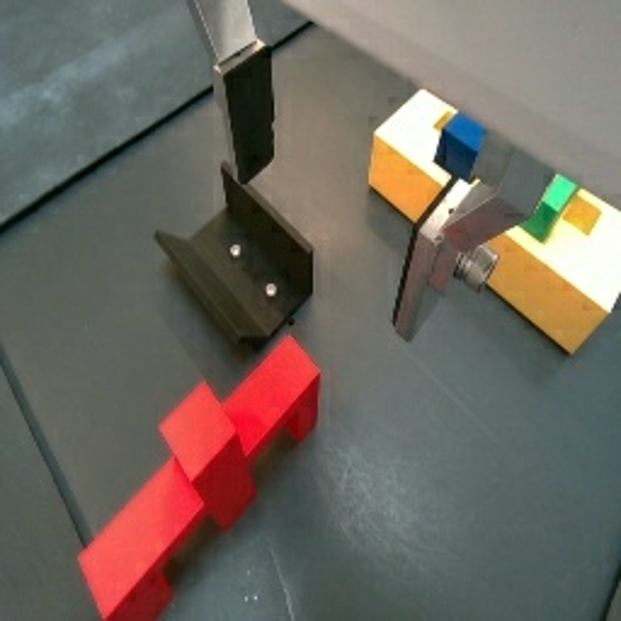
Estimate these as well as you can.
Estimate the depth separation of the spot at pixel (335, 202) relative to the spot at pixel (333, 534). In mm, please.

140

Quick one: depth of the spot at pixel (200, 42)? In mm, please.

481

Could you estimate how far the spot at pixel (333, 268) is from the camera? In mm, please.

372

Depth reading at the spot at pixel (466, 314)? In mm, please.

349

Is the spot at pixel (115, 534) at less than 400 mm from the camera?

yes

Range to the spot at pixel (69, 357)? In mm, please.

329

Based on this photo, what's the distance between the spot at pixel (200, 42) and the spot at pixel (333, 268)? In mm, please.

299

